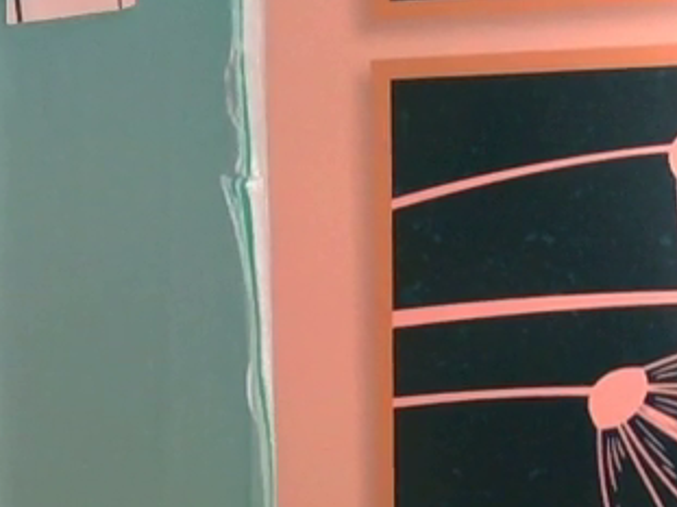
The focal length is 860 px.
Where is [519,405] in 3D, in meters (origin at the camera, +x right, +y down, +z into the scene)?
(0.111, 0.095, 0.543)

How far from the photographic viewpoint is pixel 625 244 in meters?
0.517

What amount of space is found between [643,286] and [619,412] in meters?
0.079

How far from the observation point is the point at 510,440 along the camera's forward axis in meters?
0.547

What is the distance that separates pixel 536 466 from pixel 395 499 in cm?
9.2

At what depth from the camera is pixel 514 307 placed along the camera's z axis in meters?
0.531

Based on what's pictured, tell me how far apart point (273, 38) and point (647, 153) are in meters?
0.222

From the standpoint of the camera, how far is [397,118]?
0.516 metres

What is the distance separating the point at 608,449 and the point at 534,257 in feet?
0.426

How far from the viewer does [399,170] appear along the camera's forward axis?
0.521 m

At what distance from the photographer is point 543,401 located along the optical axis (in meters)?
0.540

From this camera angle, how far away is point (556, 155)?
1.678ft

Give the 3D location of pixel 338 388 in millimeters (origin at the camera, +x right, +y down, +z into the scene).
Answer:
(-1, 87, 552)

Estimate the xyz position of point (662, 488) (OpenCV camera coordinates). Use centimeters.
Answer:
(19.9, 14.6, 54.3)

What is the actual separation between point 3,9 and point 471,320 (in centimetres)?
42.1

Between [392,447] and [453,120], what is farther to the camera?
[392,447]

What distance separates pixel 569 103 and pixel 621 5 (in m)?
0.056

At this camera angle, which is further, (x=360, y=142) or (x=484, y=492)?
(x=484, y=492)

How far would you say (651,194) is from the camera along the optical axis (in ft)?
1.673

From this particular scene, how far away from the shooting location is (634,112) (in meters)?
0.503
